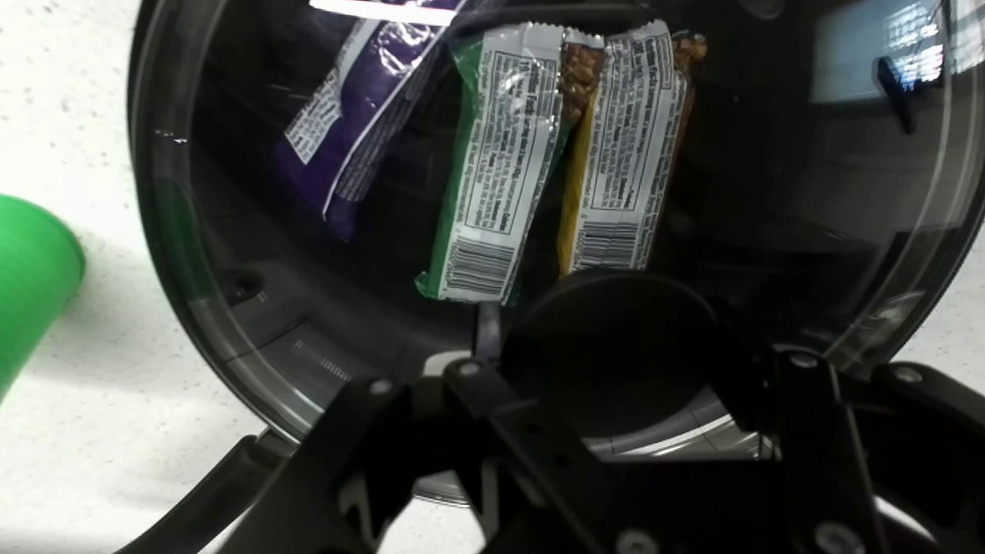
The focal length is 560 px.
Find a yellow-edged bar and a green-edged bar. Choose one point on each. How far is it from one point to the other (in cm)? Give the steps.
Yellow-edged bar: at (626, 155), depth ≈ 22.0 cm
Green-edged bar: at (496, 162), depth ≈ 21.4 cm
Gap across the image ≈ 5.1 cm
Depth gap = 22.0 − 21.4 = 0.6 cm
Distance = √(gap across the image² + depth gap²) = √(5.1² + 0.6²) = 5.1 cm
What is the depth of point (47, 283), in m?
0.240
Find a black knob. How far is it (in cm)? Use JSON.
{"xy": [608, 347], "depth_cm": 14.7}
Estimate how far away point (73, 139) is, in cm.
23.4
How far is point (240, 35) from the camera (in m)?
0.204
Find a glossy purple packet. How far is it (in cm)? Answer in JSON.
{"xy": [346, 131], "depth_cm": 19.9}
